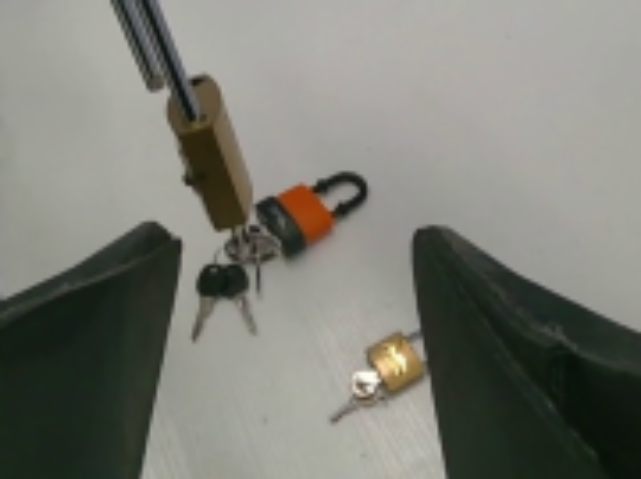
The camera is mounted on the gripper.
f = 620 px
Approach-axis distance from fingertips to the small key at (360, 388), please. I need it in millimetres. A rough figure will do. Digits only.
54
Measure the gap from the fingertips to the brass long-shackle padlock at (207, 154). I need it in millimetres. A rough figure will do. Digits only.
31
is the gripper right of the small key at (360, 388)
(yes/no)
no
